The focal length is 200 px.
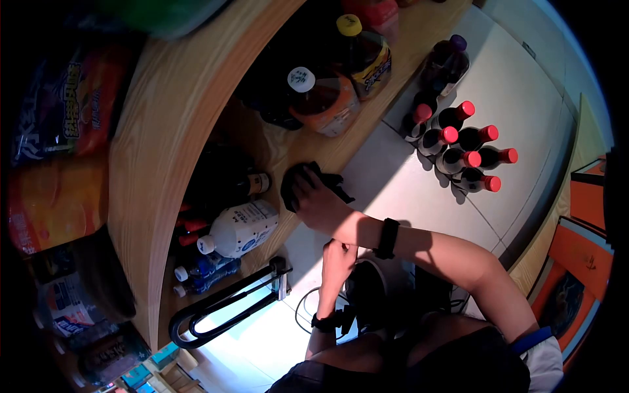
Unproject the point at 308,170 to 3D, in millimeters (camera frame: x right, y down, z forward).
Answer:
(-8, -57, 408)

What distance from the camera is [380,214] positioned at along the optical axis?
0.447 m

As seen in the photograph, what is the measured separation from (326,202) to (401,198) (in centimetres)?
20.3

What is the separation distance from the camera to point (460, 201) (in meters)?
0.381

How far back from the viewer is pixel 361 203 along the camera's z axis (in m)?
0.459

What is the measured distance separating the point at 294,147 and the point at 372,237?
254 millimetres

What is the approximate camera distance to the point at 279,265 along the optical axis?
0.551m

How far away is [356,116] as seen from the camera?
1.182 ft

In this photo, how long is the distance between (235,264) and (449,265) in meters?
0.504

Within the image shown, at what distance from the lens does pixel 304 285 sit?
559mm

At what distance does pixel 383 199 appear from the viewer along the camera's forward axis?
44.4 centimetres

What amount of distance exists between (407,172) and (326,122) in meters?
0.247

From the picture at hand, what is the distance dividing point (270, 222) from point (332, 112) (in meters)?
0.256

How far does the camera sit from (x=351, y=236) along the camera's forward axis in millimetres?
303

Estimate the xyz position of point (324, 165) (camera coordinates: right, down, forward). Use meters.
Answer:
(0.024, -0.068, 0.411)

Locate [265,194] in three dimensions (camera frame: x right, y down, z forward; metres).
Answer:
(-0.108, -0.009, 0.464)

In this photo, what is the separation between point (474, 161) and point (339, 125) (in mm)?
228

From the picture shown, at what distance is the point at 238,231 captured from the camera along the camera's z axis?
332 millimetres
